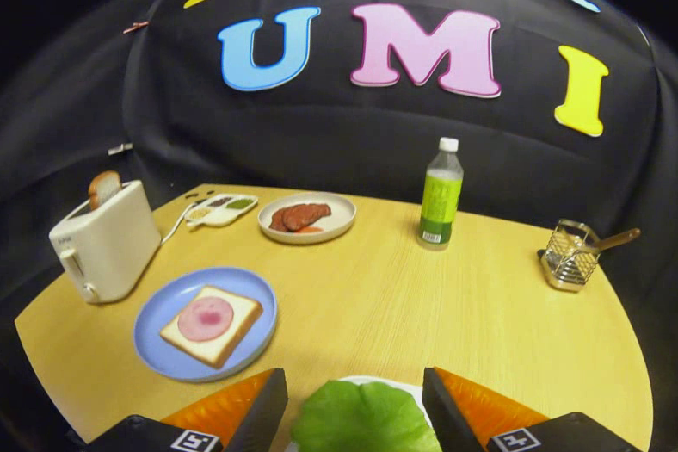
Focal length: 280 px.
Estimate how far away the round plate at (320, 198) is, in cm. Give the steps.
True span ≈ 20.1 cm
Opposite edges: (259, 223), (355, 213)
Span in pixels = √((355 - 259)² + (223 - 213)²) = 97 px
Depth = focal length · true span / span in pixels = 280 · 20.1 / 97 = 58.0 cm
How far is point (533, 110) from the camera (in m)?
0.483
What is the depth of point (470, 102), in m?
0.519
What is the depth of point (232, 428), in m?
0.081
